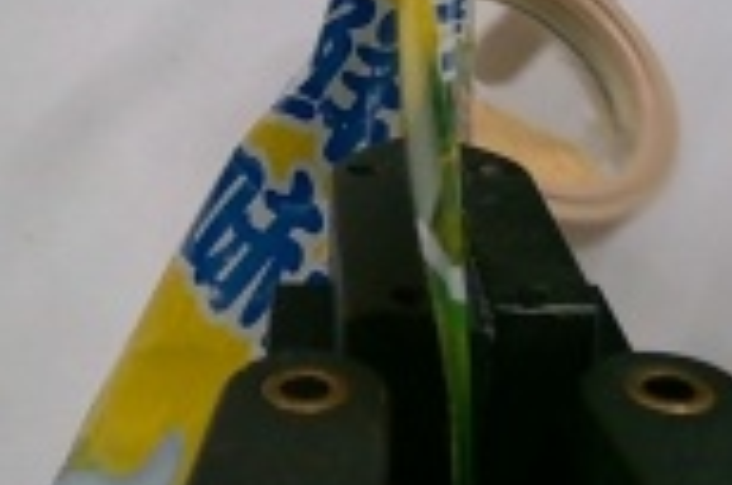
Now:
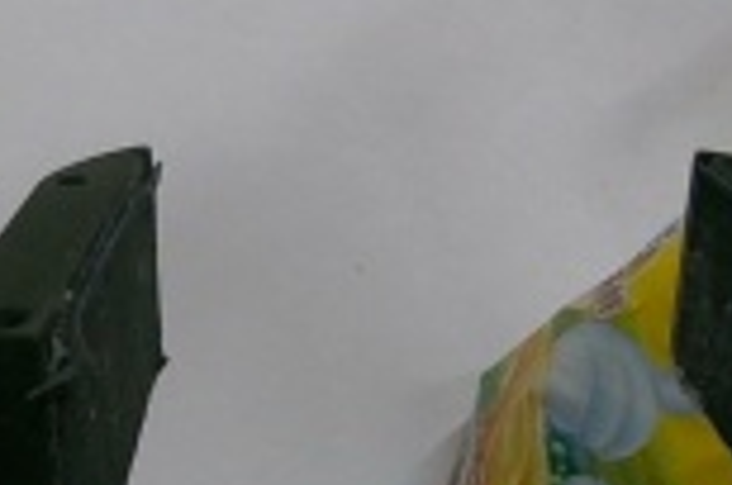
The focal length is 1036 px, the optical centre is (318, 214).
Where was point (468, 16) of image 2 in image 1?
out of view
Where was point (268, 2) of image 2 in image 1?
out of view
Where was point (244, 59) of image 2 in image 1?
out of view
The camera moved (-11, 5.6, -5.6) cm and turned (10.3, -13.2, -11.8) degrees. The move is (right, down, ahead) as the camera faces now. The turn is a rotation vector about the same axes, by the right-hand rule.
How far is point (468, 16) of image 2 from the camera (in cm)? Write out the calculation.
Match in image 1: out of view, so can't triangulate
Depth ≈ 36.3 cm
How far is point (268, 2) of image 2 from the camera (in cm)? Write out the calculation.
Match in image 1: out of view, so can't triangulate
Depth ≈ 34.0 cm
